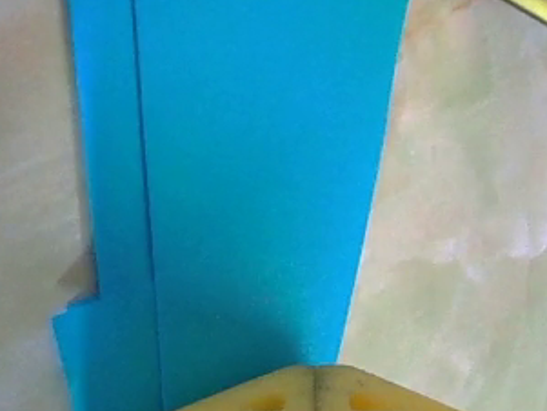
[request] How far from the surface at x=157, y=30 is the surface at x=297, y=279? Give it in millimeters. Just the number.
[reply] 38
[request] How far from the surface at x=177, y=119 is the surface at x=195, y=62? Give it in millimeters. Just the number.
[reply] 7
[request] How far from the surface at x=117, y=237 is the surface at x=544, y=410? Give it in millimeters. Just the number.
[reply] 115
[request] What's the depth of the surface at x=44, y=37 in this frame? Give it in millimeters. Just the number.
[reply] 69
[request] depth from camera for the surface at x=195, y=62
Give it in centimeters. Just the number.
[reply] 8.0
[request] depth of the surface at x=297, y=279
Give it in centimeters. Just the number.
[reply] 9.6
